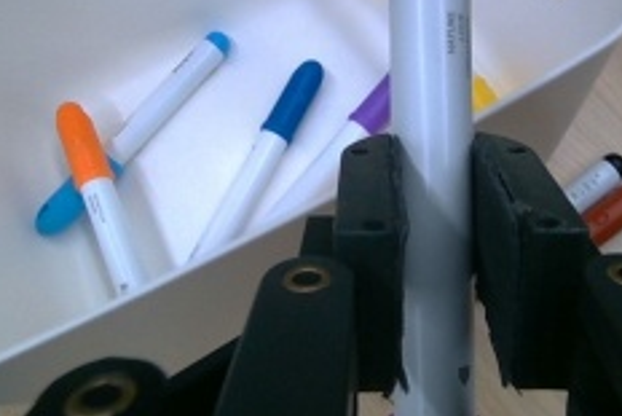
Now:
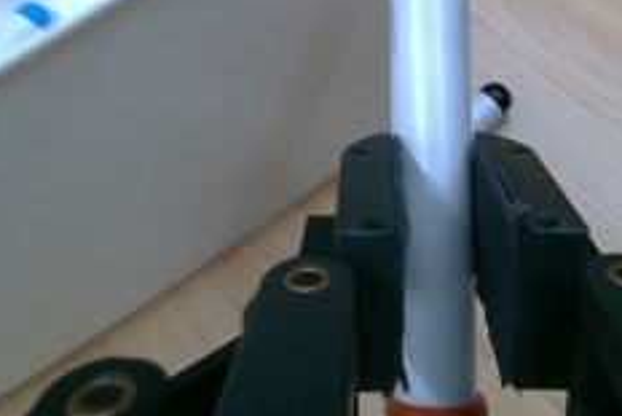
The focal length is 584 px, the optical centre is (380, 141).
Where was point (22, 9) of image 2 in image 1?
[211, 36]
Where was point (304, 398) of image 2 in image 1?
on the gripper
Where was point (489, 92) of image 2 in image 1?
[612, 161]
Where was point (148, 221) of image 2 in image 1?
hidden
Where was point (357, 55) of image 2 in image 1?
[547, 138]
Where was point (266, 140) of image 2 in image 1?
hidden
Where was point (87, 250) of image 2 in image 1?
hidden
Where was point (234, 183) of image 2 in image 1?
hidden
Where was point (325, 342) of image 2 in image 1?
on the gripper
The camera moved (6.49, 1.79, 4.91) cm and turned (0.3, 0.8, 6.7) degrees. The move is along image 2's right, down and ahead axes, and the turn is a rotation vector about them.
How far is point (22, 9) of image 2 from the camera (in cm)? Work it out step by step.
Match in image 1: (211, 36)
Lens distortion: small
With the camera's turn undone = (211, 36) rotated by (-0.3, -0.8, -6.7) degrees = (191, 60)
Disparity in x = 191 - 22 = 169 px
Pixels from centre = 191 - 380 = -189 px
Depth = (focal length · move right - pixels from centre · move ahead) / disparity = (584 · 6.49 - (-189) · 4.91) / 169 = (3790.16 - (-927.99)) / 169 = 4718.15 / 169 = 27.9 cm
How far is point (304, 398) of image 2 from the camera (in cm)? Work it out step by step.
Match in image 1: it moves with the camera, so can't triangulate
Estimated depth ≈ 5.4 cm
